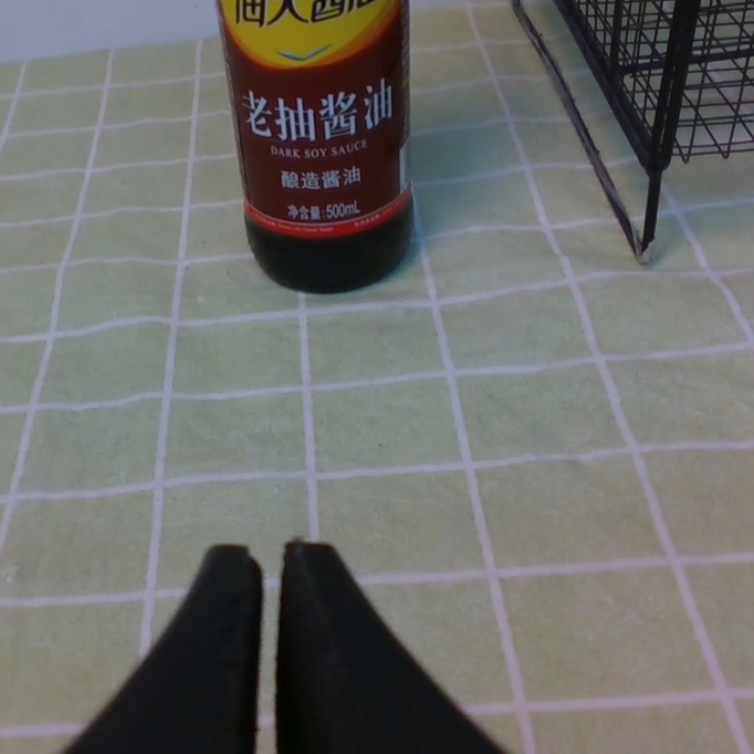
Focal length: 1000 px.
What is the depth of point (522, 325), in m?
0.347
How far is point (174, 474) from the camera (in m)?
0.312
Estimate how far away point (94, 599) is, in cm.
28.1
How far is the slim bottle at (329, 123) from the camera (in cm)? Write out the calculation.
True span ≈ 5.8 cm
Edge pixels: (234, 125), (409, 122)
Span in the image = √((409 − 234)² + (125 − 122)²) = 175 px
Depth = focal length × true span ÷ span in the image = 1000 × 5.8 ÷ 175 = 33.1 cm
